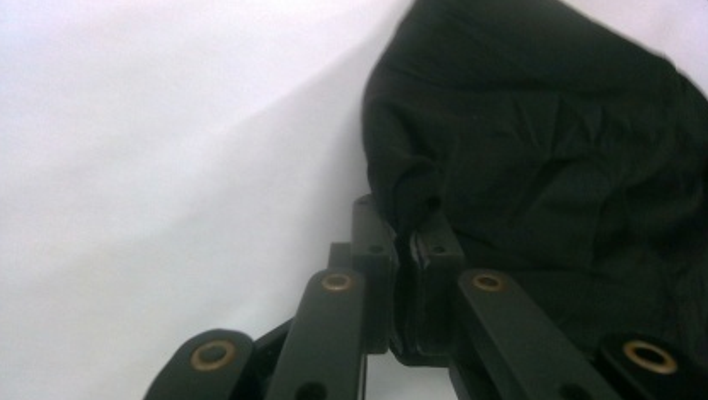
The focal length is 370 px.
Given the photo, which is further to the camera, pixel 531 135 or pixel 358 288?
pixel 531 135

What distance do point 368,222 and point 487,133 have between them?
4.01 inches

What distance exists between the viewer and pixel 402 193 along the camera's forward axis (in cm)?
10.2

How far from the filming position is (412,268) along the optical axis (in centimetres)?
8.7

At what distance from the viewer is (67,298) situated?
98 mm

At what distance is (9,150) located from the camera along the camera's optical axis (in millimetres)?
105

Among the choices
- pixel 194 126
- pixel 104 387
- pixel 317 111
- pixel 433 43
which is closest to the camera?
pixel 104 387

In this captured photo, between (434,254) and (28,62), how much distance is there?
5.36 inches

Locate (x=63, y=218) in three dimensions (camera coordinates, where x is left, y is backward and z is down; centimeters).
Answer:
(8.2, -10.5, 0.5)

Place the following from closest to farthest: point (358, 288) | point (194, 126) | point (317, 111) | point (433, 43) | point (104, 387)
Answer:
point (358, 288) → point (104, 387) → point (194, 126) → point (317, 111) → point (433, 43)

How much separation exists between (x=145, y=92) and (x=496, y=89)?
0.499ft

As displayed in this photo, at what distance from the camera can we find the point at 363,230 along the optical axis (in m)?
0.09

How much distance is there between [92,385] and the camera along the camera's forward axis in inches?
3.71

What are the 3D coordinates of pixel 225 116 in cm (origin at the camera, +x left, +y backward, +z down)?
(4.7, -13.4, -3.0)

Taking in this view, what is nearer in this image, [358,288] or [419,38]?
[358,288]

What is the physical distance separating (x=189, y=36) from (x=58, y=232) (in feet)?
0.27

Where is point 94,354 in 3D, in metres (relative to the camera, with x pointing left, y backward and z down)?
(0.068, -0.097, 0.041)

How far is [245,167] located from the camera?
0.13 m

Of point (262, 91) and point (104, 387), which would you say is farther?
point (262, 91)

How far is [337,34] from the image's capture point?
168 mm

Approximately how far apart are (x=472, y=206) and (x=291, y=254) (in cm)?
7.6

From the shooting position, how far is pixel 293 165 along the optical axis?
13.7 cm

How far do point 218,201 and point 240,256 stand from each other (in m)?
0.02
